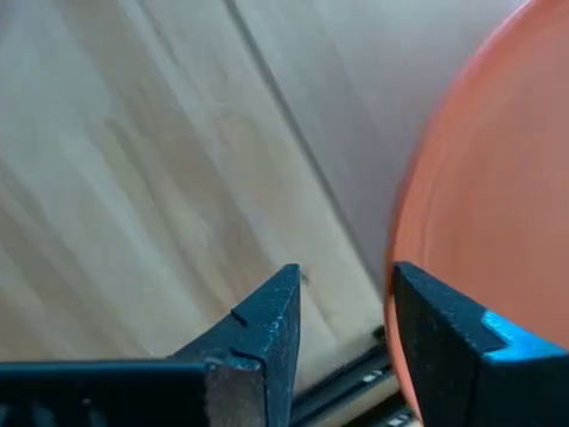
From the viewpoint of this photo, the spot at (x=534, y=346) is six centimetres away.
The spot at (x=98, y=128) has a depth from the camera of twenty-six centimetres.
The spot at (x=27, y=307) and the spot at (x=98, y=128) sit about thirteen centimetres from each other.
